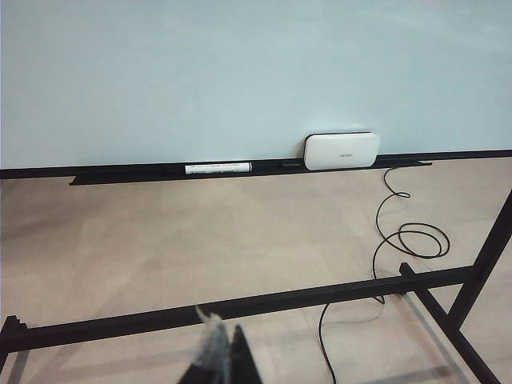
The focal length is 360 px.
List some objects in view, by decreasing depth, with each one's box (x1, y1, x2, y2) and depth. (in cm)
1. white router: [304, 133, 380, 170], 61.5 cm
2. white marker: [185, 162, 252, 174], 58.9 cm
3. whiteboard: [1, 0, 512, 169], 49.5 cm

